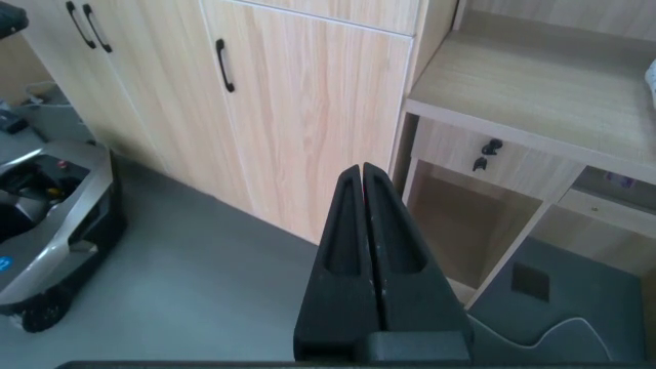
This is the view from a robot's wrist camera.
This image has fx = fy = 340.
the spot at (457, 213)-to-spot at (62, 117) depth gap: 12.7in
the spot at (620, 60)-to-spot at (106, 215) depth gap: 14.0in
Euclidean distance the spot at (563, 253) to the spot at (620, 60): 25.6in
